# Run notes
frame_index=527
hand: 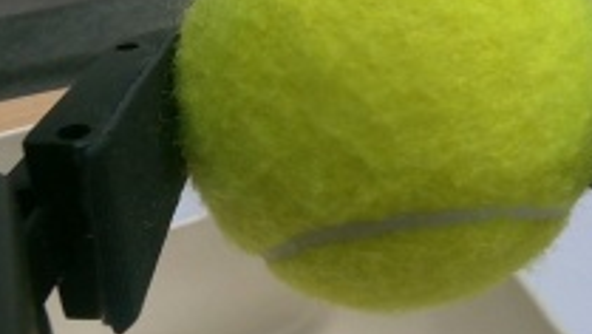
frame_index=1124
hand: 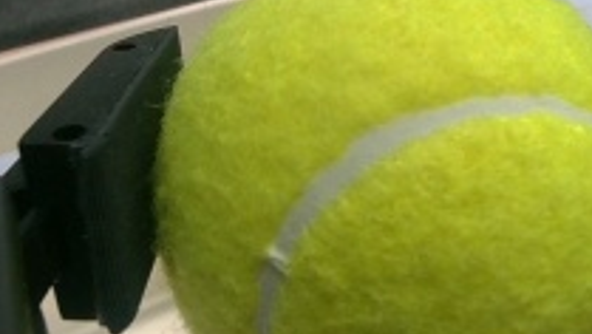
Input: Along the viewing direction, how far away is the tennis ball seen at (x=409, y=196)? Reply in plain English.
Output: The tennis ball seen at (x=409, y=196) has a depth from the camera of 64 mm.
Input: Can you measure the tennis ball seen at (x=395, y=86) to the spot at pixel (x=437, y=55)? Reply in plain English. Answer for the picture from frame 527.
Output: The distance separating the tennis ball seen at (x=395, y=86) and the spot at pixel (x=437, y=55) is roughly 7 mm.
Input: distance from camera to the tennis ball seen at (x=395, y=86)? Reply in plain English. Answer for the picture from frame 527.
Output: Seen from the camera, the tennis ball seen at (x=395, y=86) lies at a depth of 79 mm.
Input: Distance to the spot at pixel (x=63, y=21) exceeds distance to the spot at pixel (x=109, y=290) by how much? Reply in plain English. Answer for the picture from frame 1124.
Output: Along the viewing axis, the spot at pixel (x=63, y=21) lies beyond the spot at pixel (x=109, y=290) by 1393 mm.
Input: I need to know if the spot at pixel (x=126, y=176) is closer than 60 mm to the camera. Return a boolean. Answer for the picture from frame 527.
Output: False
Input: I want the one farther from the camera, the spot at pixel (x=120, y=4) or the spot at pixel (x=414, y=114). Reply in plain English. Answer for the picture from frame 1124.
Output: Between the spot at pixel (x=120, y=4) and the spot at pixel (x=414, y=114), the greater distance from the camera belongs to the spot at pixel (x=120, y=4).
